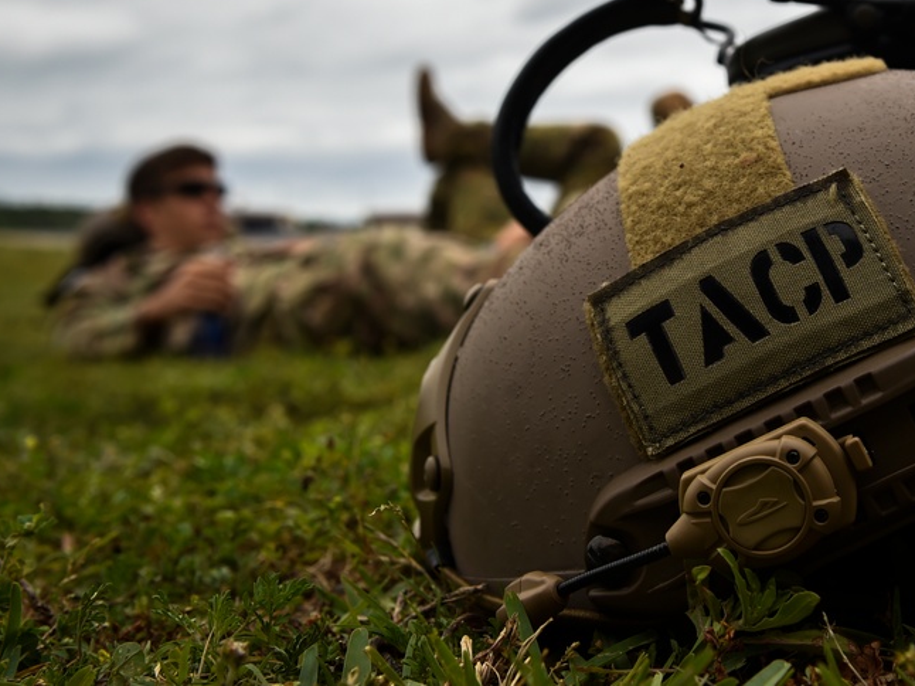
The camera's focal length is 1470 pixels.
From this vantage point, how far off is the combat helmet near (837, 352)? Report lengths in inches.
17.3 inches.
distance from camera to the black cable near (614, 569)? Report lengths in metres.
0.457 metres.
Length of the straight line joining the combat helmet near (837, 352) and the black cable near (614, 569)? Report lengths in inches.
3.9 inches.
